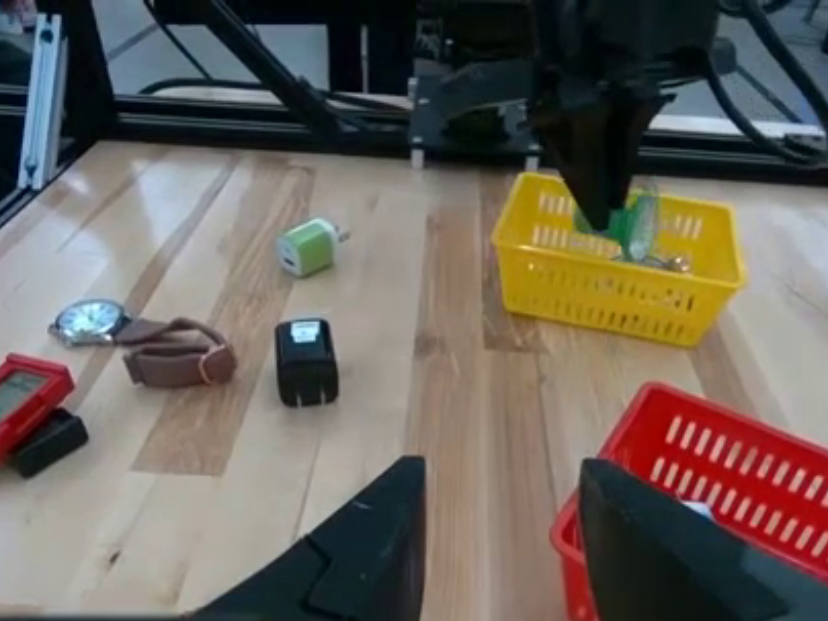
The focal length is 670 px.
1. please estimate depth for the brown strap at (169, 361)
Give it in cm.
36 cm from the camera.
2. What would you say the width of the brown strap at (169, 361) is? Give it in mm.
About 58 mm, judging by the image.
